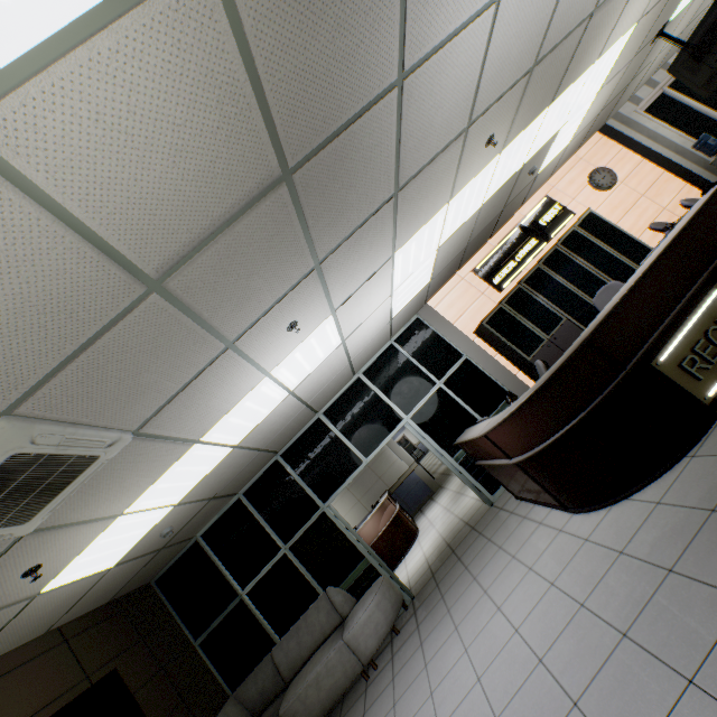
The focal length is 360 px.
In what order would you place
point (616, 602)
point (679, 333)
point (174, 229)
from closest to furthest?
point (174, 229) → point (616, 602) → point (679, 333)

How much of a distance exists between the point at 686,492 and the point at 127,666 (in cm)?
659

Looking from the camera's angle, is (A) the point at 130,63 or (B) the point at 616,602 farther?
(B) the point at 616,602

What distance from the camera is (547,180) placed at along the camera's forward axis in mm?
7777

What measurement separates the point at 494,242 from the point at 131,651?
9.18m

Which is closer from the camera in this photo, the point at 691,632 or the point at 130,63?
the point at 130,63

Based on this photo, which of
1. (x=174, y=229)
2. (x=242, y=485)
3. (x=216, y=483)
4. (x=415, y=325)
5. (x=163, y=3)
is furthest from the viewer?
(x=415, y=325)

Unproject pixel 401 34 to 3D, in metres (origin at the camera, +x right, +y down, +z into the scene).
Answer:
(0.25, -1.88, 2.08)

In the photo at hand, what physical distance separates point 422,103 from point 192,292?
84.9 inches

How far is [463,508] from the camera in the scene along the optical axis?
7473mm

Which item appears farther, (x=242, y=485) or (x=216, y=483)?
(x=242, y=485)

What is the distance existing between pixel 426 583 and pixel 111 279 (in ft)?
20.4

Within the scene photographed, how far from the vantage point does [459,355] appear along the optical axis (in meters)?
6.92

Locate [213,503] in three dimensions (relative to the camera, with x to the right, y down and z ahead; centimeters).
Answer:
(-232, 232, 573)

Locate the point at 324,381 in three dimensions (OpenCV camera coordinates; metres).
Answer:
(-0.54, 0.36, 5.66)

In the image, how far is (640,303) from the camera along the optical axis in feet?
11.0

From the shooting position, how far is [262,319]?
3.06 meters

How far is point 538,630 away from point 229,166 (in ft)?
12.9

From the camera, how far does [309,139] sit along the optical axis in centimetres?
209

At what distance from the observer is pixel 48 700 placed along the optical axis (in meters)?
3.78

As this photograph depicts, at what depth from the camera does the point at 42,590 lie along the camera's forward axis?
347cm

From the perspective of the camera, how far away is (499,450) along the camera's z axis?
13.6 ft

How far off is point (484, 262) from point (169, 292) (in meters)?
6.61
